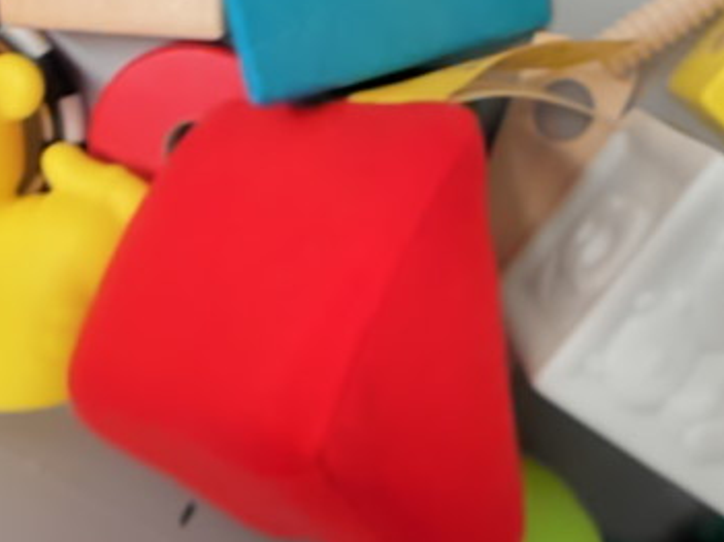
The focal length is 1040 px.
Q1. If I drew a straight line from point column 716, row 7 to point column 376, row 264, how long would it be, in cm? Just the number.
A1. 10.3

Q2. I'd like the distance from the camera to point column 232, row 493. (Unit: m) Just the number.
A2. 0.188

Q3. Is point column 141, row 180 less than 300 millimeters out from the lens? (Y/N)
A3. Y

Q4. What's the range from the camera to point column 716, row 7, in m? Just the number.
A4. 0.216

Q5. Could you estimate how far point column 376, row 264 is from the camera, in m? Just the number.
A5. 0.165

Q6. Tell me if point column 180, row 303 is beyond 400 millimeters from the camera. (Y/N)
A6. N

